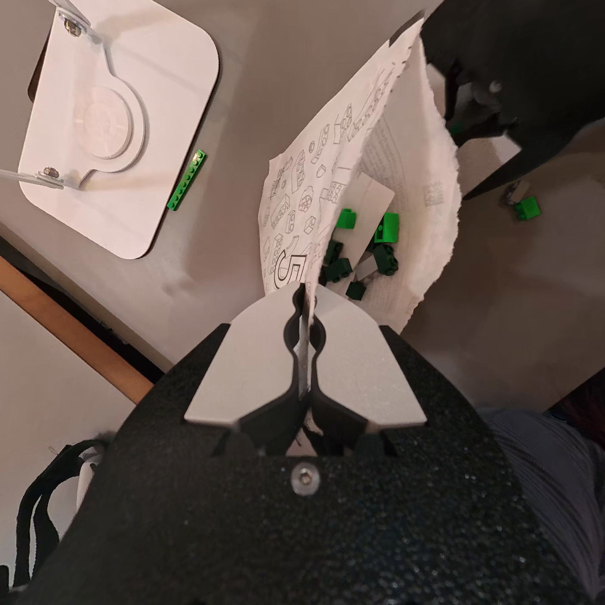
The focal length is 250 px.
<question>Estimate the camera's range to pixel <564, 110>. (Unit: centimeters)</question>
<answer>Around 11.4 cm</answer>
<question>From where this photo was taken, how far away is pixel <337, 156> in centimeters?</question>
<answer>Around 11.7 cm</answer>
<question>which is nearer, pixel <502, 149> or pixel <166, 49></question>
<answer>Pixel <502, 149></answer>
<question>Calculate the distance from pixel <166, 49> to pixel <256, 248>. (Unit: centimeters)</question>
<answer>Around 19.3 cm</answer>
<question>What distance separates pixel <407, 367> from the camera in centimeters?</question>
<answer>Around 7.9 cm</answer>
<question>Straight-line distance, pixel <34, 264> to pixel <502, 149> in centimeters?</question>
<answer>Around 45.9 cm</answer>
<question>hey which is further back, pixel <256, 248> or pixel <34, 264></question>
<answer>Pixel <34, 264></answer>
